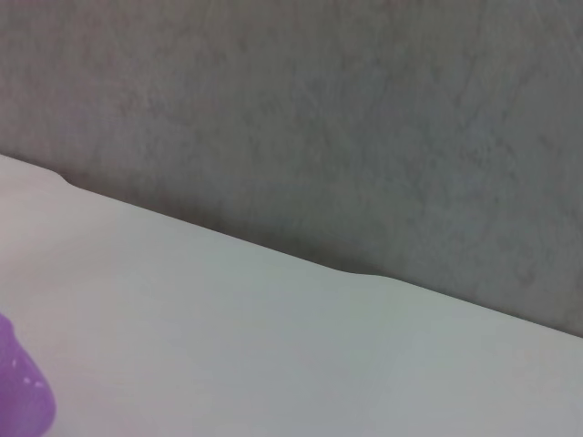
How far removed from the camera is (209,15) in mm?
551

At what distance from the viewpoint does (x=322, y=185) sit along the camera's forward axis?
561 mm

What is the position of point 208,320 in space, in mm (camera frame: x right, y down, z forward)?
(-68, 77, 420)

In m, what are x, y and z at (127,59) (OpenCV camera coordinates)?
(-0.183, -0.172, 0.596)

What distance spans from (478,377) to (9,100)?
0.601 metres

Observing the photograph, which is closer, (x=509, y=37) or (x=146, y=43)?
(x=509, y=37)

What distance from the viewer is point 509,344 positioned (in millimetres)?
481

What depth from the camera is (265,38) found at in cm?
53.8

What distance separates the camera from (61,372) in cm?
33.2

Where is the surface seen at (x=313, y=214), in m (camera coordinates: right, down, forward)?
(0.017, -0.006, 0.575)

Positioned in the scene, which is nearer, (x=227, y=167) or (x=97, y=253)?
(x=97, y=253)

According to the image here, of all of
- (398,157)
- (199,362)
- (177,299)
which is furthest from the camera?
(398,157)

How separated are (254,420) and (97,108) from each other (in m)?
0.436

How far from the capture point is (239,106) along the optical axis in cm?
56.7

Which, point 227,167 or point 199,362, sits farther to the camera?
point 227,167

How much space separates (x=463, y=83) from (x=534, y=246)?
0.162 m

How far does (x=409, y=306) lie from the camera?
50.9 centimetres

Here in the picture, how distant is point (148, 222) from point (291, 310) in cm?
20.5

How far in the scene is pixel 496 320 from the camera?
51.7 cm

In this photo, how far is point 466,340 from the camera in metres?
0.473

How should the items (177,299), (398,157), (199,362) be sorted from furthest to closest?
(398,157) → (177,299) → (199,362)

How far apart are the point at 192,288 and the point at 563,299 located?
33.9 centimetres

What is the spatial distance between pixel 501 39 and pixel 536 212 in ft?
0.508
